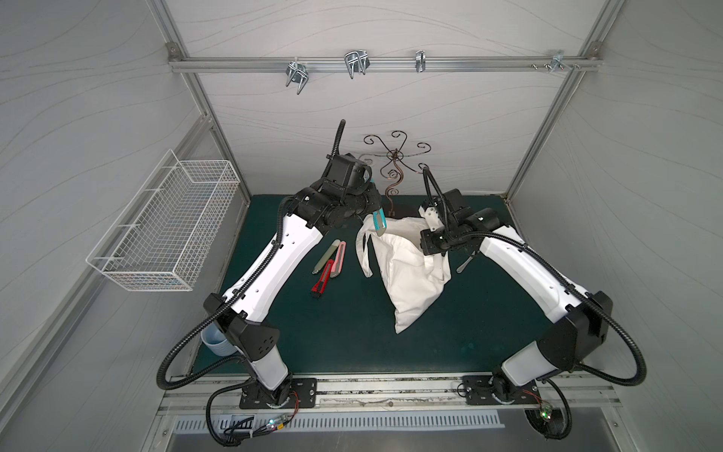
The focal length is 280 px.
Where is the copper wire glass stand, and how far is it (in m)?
(394, 167), 0.955 m
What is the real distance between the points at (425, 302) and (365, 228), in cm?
28.5
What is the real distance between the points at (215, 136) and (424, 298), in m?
0.92
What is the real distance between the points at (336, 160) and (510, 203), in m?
1.05
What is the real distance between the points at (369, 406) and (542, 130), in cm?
107.7
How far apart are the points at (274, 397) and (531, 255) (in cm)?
63.8
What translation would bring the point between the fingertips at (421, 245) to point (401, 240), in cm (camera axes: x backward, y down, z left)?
5.7, -1.8, 6.6
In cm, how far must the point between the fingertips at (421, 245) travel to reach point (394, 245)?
10.2
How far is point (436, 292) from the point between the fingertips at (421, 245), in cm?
15.4
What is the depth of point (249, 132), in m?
1.02
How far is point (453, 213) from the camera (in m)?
0.61
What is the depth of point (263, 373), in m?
0.57
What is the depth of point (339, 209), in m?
0.49
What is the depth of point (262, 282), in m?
0.44
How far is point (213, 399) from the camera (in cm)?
68.0
